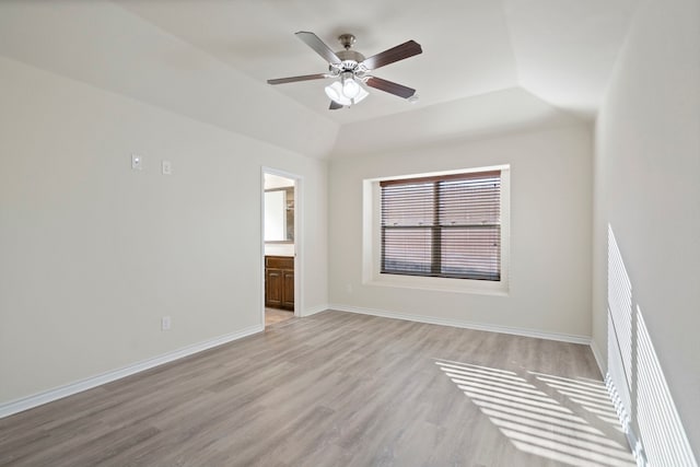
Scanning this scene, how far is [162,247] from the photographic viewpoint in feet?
10.7

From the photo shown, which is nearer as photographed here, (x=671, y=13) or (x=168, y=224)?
(x=671, y=13)

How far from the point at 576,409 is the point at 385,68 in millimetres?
3154

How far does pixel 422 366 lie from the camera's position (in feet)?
10.4

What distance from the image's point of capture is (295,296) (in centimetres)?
514

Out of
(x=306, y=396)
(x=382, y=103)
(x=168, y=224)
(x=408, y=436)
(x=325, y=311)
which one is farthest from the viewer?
(x=325, y=311)

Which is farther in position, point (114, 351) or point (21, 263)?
point (114, 351)

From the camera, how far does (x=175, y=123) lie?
3.37 metres

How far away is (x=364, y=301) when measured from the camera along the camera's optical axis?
531 cm

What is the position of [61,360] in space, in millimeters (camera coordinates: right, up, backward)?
(-2213, -974, -2574)

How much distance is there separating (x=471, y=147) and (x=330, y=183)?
90.6 inches

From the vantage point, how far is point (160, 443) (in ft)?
6.62

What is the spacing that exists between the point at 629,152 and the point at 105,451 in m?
3.57

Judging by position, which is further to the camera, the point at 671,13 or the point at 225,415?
the point at 225,415

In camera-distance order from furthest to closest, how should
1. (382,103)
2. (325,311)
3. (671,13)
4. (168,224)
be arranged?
(325,311)
(382,103)
(168,224)
(671,13)

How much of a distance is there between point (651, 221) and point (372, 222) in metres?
4.12

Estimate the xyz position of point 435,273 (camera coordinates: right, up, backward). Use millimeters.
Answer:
(1302, -614, -5082)

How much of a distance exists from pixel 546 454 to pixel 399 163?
3.87 m

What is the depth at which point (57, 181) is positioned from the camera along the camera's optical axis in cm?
255

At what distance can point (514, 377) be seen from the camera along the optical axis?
292 cm

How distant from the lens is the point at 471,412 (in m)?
2.35

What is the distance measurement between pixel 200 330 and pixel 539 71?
4147 millimetres

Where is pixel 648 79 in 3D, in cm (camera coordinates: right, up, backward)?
(146, 76, -164)
